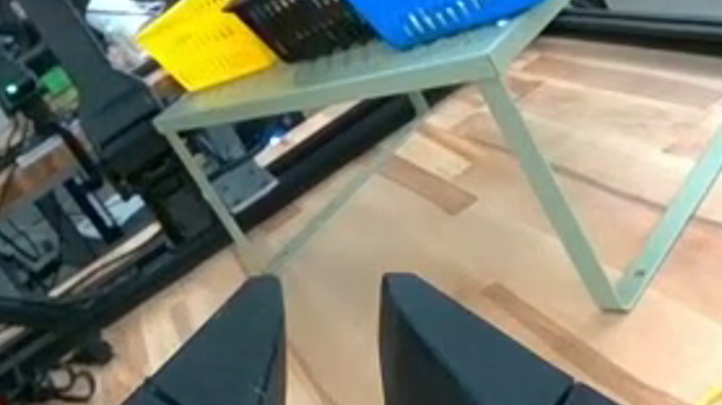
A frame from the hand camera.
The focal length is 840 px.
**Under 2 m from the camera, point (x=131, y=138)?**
Yes

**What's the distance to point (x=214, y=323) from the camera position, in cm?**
It's about 8.9 cm away.

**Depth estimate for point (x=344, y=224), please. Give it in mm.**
Point (x=344, y=224) sits about 684 mm away.

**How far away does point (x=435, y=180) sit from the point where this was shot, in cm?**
Looks like 66.9 cm.

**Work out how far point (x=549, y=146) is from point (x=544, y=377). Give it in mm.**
Around 553 mm.

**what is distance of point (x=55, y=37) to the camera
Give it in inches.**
The depth is 26.6 in.

